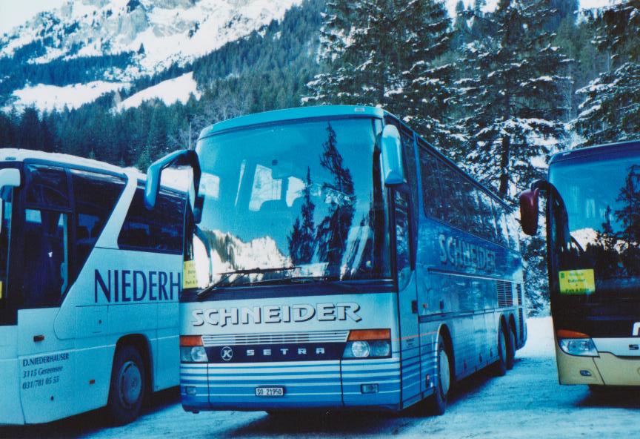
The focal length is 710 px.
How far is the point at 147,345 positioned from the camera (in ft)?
31.9

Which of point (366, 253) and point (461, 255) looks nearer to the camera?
point (366, 253)

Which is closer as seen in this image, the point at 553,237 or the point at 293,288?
the point at 293,288

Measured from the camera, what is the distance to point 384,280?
6.90 metres

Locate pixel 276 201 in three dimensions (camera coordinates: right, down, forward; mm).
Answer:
(-443, -186, 7234)

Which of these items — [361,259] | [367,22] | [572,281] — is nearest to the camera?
[361,259]

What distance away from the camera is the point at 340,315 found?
22.6ft

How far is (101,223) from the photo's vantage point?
8.77 metres

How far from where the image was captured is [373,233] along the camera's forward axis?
6.97 metres

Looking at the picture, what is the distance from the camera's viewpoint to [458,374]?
934cm

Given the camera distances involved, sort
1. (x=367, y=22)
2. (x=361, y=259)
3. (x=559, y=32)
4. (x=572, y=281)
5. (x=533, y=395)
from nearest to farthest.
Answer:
1. (x=361, y=259)
2. (x=572, y=281)
3. (x=533, y=395)
4. (x=367, y=22)
5. (x=559, y=32)

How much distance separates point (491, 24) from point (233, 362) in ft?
92.5

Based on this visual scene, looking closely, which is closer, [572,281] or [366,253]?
[366,253]

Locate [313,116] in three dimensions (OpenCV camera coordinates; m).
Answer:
(-0.07, -1.10, 7.57)

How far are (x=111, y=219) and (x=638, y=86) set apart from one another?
54.6 ft

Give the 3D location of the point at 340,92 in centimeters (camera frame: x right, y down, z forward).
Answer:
(80, -499, 2777)

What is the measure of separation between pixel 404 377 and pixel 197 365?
2.11 meters

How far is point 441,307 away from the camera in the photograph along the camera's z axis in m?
8.77

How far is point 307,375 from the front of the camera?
6879 mm

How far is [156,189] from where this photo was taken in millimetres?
7086

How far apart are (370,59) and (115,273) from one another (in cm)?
2044

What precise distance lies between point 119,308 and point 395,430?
12.6 feet

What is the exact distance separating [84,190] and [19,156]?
1039mm
